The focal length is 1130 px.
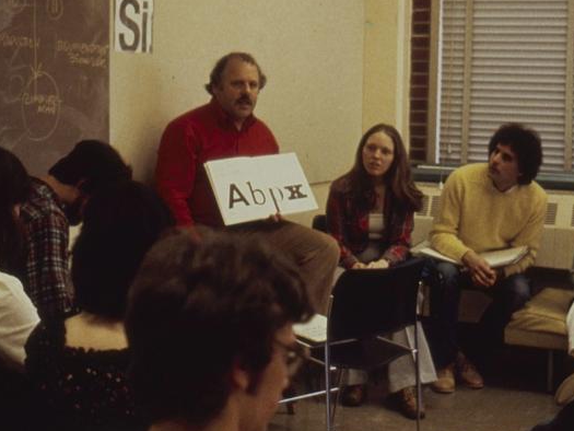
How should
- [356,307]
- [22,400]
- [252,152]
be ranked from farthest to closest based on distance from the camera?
1. [252,152]
2. [356,307]
3. [22,400]

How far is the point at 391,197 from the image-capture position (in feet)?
18.3

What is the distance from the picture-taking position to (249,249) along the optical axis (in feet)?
4.58

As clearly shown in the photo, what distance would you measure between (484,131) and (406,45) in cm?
71

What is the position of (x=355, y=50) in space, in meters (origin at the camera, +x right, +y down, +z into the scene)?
(0.41, -0.97, 6.63)

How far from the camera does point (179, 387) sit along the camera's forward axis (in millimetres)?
1353

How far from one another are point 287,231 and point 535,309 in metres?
1.31

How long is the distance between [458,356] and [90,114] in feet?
7.44

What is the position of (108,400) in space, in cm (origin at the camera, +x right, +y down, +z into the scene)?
(-35, 36, 223)

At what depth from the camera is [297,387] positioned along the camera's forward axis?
16.7 feet

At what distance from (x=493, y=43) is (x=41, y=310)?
3951mm

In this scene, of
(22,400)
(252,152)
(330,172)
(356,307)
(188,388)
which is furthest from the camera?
(330,172)

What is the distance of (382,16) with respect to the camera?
668cm

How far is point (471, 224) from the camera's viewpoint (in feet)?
18.9

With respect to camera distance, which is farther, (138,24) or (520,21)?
(520,21)

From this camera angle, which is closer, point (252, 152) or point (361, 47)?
point (252, 152)

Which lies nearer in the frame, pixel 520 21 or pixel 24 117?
pixel 24 117

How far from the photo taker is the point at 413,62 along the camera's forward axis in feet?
22.5

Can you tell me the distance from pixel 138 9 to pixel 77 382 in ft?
9.61

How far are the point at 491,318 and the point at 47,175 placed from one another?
2389mm

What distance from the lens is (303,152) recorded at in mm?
6152

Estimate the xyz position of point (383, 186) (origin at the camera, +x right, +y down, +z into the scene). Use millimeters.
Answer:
(480, -145, 5626)

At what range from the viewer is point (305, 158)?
243 inches
